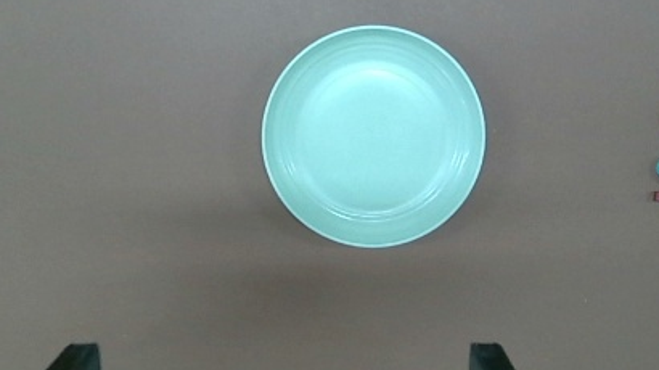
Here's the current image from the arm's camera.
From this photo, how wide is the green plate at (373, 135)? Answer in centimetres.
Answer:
19.9 cm
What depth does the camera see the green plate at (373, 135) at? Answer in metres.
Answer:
0.571 m
